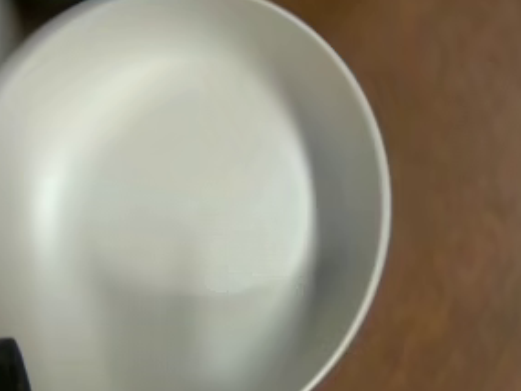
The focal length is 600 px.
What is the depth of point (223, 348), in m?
0.281
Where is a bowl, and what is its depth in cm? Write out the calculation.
Location: (167, 203)
Opposite edges: (12, 61), (324, 372)
Span in pixels = sqrt((324 - 12)**2 + (372 - 61)**2) = 441 px
True span ~ 20.6 cm
Depth = focal length * true span / span in pixels = 600 * 20.6 / 441 = 28.0 cm
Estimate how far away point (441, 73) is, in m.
0.282
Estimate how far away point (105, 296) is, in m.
0.296
